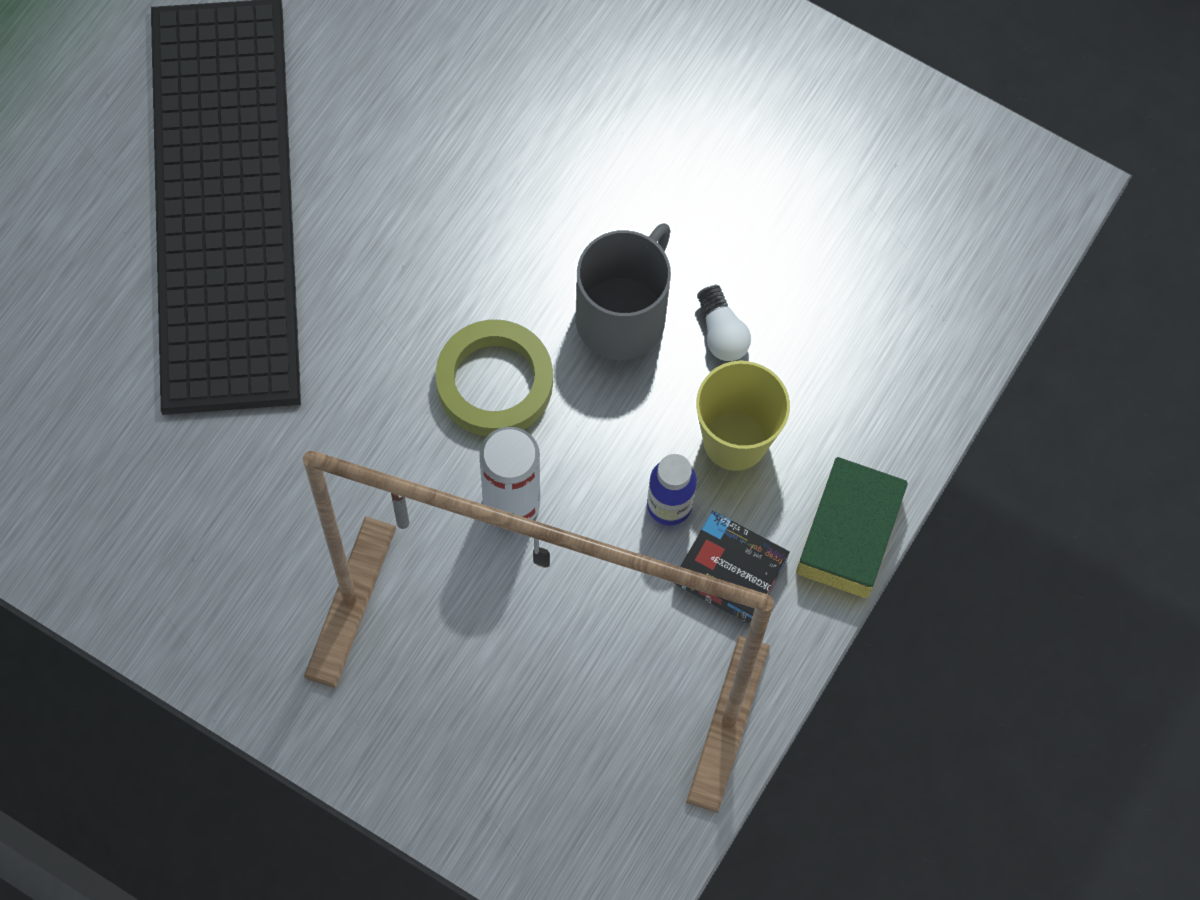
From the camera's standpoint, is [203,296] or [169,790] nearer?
[203,296]

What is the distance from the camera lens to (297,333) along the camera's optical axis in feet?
7.251

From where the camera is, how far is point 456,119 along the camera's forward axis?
230.1 cm

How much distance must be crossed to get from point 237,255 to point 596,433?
385 millimetres

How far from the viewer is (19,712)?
2874 millimetres

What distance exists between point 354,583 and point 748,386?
404mm

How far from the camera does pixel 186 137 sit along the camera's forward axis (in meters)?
2.269

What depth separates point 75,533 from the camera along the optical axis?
2144 millimetres

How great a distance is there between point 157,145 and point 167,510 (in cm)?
37.2

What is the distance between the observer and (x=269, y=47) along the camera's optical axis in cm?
230.5

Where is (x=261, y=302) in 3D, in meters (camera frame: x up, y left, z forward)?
(0.140, 0.321, 2.210)

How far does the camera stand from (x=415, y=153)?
90.04 inches

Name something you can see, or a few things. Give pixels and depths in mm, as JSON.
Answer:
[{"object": "keyboard", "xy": [223, 208], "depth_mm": 2246}, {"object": "pen", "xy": [400, 511], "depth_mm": 1811}]

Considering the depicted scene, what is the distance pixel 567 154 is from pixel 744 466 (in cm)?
37.0

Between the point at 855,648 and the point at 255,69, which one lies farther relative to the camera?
the point at 855,648

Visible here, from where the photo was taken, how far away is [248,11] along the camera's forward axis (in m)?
2.319

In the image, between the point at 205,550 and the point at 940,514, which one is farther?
the point at 940,514

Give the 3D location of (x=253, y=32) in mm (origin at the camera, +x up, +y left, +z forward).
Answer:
(414, 344, 2311)
